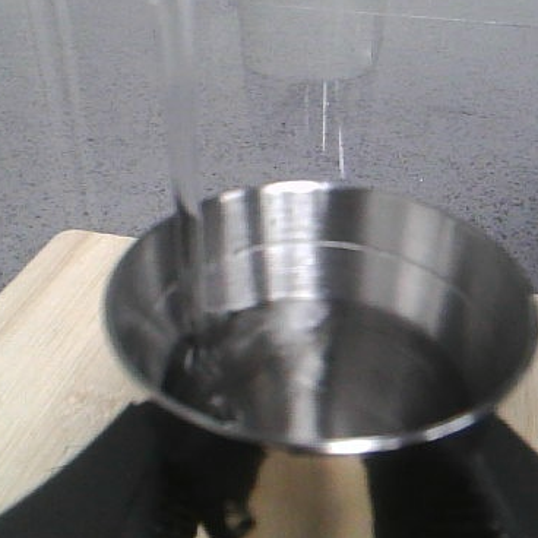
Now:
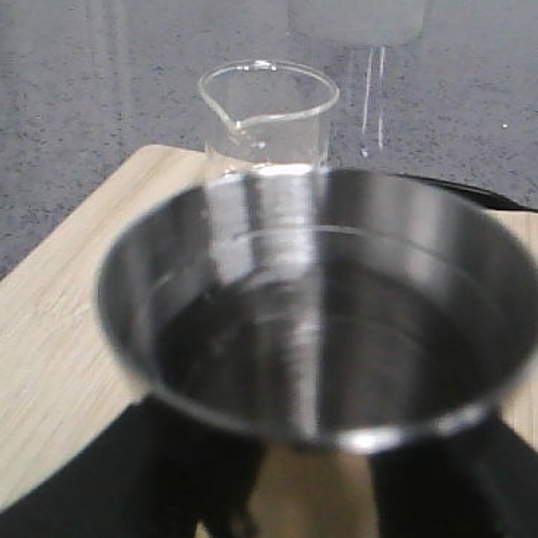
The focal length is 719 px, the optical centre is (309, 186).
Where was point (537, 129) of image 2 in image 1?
[450, 182]
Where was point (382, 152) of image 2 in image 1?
hidden
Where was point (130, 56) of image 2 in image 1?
[63, 127]
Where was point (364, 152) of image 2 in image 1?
hidden
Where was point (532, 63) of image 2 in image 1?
[454, 110]
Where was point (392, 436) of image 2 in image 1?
on the gripper
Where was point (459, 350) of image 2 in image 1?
on the gripper
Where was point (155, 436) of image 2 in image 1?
on the gripper
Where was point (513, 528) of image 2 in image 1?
on the gripper
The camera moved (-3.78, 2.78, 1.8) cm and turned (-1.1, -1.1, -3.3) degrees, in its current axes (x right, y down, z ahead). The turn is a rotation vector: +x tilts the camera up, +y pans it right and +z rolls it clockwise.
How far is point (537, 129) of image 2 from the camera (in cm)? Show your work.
Match in image 1: (450, 182)
Lens distortion: small
With the camera's turn undone = (450, 182) rotated by (1.1, 1.1, 3.3) degrees = (465, 177)
Shift in x = 465 − 537 = -72 px
Pixels from centre = 465 − 309 = 156 px
Depth = (focal length × move right − pixels from centre × move ahead) ÷ shift = (719 × (-3.78) − 156 × 1.8) ÷ (-72) = (-2717.82 − 280.8) ÷ (-72) = -2998.62 ÷ (-72) = 41.6 cm
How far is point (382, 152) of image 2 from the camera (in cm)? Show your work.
Match in image 1: hidden, so can't triangulate
Depth by eye ≈ 38.5 cm
